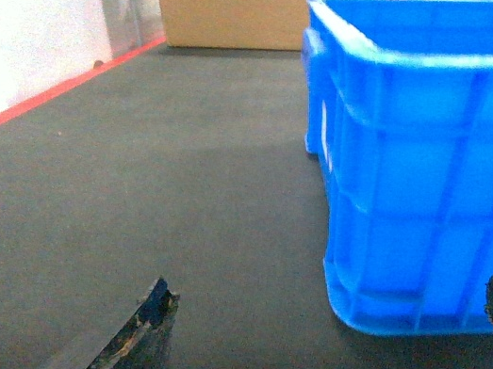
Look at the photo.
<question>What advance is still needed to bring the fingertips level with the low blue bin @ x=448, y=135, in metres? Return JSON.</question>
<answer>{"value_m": 0.085}</answer>
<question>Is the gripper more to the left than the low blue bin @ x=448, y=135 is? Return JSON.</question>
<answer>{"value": true}</answer>
